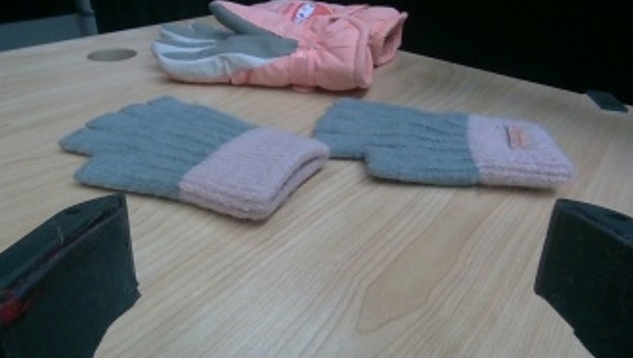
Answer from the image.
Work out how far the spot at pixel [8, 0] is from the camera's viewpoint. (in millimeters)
1114 millimeters
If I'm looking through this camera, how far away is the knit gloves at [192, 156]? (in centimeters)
24.2 centimeters
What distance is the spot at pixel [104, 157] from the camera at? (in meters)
0.240 meters
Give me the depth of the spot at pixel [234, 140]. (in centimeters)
25.0 centimeters
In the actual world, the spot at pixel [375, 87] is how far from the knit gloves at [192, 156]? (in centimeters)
20.7 centimeters
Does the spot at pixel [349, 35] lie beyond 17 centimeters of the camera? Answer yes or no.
yes
